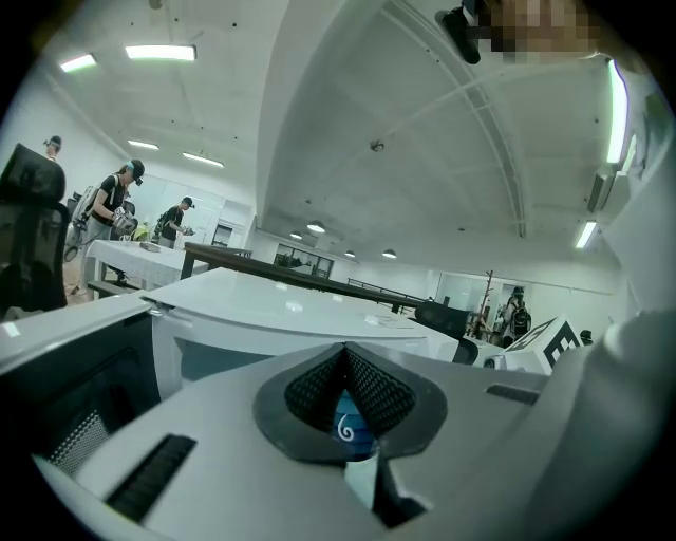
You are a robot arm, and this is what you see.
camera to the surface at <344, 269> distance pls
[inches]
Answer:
273.3 in.
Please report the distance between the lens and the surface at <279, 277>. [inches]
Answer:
33.6 in.
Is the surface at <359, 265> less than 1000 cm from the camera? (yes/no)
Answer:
Yes.
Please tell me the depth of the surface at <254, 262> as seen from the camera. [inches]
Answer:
30.5 in.
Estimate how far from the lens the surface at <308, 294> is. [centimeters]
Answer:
33.8 cm.
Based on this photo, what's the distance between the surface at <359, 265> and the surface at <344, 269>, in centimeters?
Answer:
70.0 cm.
